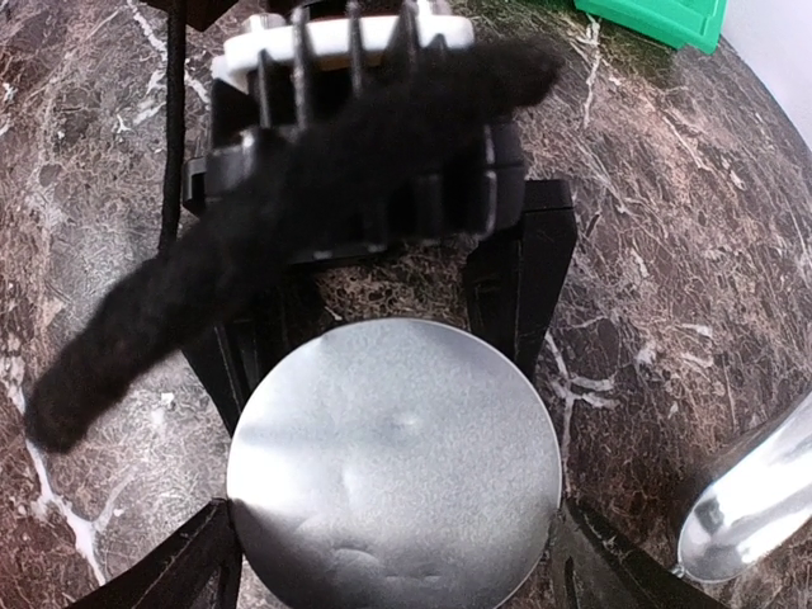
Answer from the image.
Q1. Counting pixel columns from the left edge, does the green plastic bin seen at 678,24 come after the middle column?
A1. yes

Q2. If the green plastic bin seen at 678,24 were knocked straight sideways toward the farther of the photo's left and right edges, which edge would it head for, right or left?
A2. left

